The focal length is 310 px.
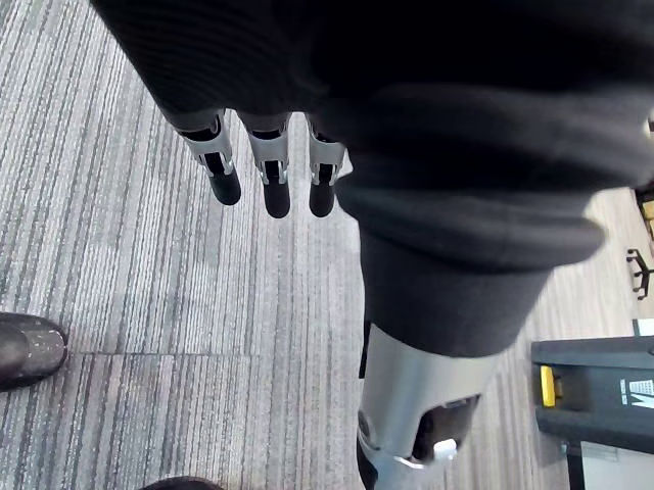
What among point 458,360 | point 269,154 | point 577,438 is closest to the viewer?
point 458,360

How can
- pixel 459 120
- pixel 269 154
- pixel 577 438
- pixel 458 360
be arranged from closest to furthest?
1. pixel 459 120
2. pixel 458 360
3. pixel 269 154
4. pixel 577 438

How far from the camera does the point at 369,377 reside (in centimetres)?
8.2

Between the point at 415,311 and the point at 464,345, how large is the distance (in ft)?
0.045

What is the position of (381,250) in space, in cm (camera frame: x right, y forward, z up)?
(1.0, 6.4, 0.1)

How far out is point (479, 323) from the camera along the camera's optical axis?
2.53 inches

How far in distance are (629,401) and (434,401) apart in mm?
1103

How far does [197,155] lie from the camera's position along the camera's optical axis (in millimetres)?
134

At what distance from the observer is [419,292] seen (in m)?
0.062

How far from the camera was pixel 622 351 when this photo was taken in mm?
833

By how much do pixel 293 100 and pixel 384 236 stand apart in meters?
0.043

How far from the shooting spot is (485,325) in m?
0.065

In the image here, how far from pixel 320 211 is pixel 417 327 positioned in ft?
0.425

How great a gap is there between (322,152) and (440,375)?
0.099 metres

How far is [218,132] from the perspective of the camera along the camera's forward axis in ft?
0.392

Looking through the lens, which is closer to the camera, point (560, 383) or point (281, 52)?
point (281, 52)

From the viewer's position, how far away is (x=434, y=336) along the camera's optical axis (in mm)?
65

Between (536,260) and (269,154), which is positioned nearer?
(536,260)

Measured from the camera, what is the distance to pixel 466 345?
6.6 centimetres

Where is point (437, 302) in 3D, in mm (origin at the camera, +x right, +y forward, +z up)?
(21, 62, -10)

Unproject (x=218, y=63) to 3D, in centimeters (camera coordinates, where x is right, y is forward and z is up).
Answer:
(-2.5, 6.7, 4.1)
